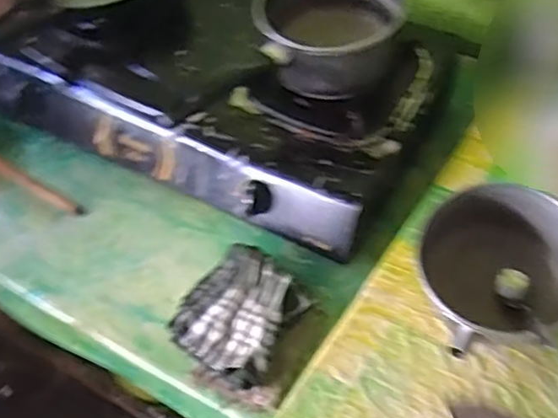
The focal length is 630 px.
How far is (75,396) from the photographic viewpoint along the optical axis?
1.406 metres

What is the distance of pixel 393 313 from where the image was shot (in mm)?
719

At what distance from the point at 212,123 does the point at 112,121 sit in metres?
0.165

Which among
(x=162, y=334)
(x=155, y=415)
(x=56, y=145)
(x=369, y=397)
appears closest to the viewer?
(x=369, y=397)

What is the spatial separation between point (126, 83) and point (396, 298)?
570 millimetres

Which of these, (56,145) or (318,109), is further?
(56,145)

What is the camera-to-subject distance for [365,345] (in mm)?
698

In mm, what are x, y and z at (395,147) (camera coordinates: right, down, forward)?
(150, -79, 815)

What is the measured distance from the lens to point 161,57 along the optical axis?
3.474 ft

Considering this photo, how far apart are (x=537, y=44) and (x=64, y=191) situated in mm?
756

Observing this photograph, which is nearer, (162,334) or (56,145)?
(162,334)

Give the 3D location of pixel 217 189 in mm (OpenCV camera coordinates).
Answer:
(-84, -26, 864)

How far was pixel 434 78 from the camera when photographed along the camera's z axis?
0.916 metres

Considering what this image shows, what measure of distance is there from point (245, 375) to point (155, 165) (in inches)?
13.37

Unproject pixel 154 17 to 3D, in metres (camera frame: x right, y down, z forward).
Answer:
(-0.200, -0.308, 1.036)

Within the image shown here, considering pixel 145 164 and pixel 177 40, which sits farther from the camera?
pixel 177 40

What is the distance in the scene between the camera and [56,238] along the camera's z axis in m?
0.932

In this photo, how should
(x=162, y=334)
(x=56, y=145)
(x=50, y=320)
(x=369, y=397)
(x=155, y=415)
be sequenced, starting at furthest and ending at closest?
(x=155, y=415) → (x=56, y=145) → (x=50, y=320) → (x=162, y=334) → (x=369, y=397)

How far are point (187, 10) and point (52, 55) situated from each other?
0.226 m

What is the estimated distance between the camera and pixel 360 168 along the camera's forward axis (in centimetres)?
80.3

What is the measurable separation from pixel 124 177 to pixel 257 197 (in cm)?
25.5

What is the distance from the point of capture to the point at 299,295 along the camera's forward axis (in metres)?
0.777

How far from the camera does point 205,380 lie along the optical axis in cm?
76.5
